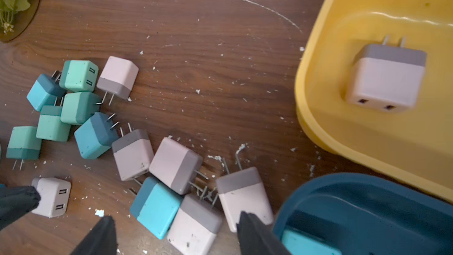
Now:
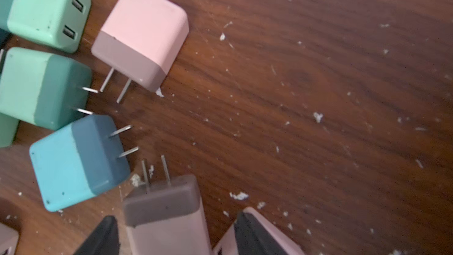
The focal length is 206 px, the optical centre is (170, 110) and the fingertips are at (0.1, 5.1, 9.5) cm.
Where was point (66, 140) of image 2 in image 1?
[88, 124]
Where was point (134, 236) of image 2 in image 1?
[116, 156]
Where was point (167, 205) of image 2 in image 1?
[128, 139]
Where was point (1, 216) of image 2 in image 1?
[63, 177]
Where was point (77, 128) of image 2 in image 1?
[92, 118]
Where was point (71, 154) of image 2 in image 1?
[90, 129]
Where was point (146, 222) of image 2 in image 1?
[120, 149]
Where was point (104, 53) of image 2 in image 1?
[101, 85]
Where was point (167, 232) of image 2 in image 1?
[129, 150]
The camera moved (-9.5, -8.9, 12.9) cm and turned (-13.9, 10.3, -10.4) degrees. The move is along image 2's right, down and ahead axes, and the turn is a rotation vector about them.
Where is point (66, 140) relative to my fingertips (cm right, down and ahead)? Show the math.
In image 1: (88, 124)
Lens distortion: small
With the camera's turn undone = (88, 124) rotated by (13.9, -10.3, 10.4) degrees = (42, 52)
Parallax in y = 52 - 140 = -88 px
Pixels from centre = 52 - 110 = -58 px
Depth = (focal length * move down - pixels from centre * move ahead) / parallax = (206 * (-8.9) - (-58) * 12.9) / (-88) = (-1833.4 - (-748.2)) / (-88) = -1085.2 / (-88) = 12.3 cm
Right of the camera = (x - centre x) * depth / focal length = (66 - 170) * 12.3 / 206 = -6.2 cm
Down from the camera = (y - centre y) * depth / focal length = (140 - 110) * 12.3 / 206 = 1.8 cm
From the fingertips = (right, down, depth) - fingertips = (-6.2, 1.8, 12.3) - (0.1, 5.1, 9.5) = (-6.3, -3.3, 2.8) cm
Between the fingers? no
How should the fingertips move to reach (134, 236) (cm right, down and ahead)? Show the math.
In image 1: (116, 156)
Lens distortion: small
With the camera's turn undone = (116, 156) rotated by (13.9, -10.3, 10.4) degrees = (72, 92)
Parallax in y = 92 - 236 = -144 px
Pixels from centre = 92 - 110 = -18 px
Depth = (focal length * move down - pixels from centre * move ahead) / parallax = (206 * (-8.9) - (-18) * 12.9) / (-144) = (-1833.4 - (-232.2)) / (-144) = -1601.2 / (-144) = 11.1 cm
Right of the camera ~ -2.0 cm
Down from the camera ~ 6.4 cm
From the fingertips = (right, down, depth) - fingertips = (-2.0, 6.4, 11.1) - (0.1, 5.1, 9.5) = (-2.1, 1.3, 1.6) cm
Between the fingers? no
